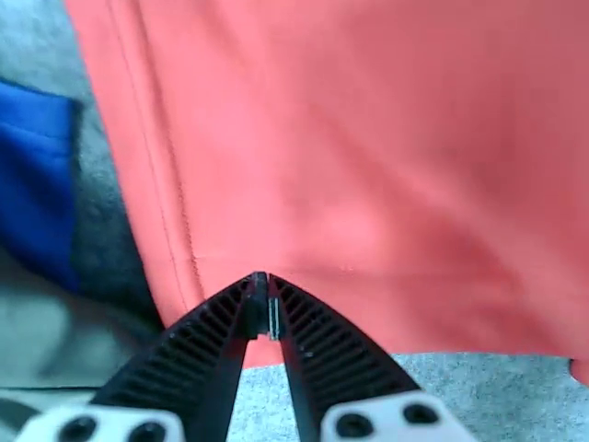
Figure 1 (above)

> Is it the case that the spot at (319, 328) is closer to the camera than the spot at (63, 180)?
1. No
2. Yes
2. Yes
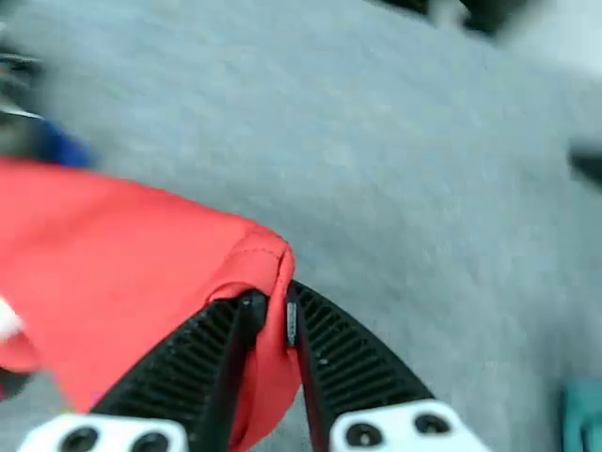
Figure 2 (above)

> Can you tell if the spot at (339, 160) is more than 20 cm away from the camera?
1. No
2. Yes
2. Yes
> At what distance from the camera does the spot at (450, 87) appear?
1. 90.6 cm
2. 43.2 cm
2. 43.2 cm
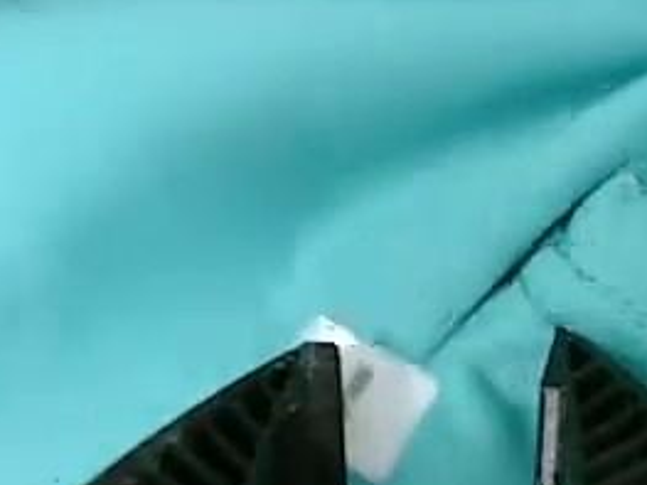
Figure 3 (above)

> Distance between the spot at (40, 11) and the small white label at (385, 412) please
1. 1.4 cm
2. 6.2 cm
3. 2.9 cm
2. 6.2 cm
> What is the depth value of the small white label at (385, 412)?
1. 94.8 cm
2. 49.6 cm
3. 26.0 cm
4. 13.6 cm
4. 13.6 cm
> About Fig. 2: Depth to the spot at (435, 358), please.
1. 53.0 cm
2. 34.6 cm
2. 34.6 cm
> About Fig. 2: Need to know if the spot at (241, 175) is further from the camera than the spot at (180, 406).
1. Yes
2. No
1. Yes
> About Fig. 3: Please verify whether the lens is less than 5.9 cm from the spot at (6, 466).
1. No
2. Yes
1. No
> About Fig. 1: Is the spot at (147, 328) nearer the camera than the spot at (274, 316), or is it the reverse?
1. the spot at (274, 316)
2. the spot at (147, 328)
1. the spot at (274, 316)
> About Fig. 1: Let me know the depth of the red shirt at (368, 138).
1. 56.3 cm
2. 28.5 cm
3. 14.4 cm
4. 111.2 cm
3. 14.4 cm
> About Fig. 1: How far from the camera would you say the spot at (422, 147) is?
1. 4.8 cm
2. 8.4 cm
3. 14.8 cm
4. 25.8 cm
3. 14.8 cm
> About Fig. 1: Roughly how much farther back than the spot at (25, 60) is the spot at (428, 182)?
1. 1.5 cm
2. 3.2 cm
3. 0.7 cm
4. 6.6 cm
2. 3.2 cm
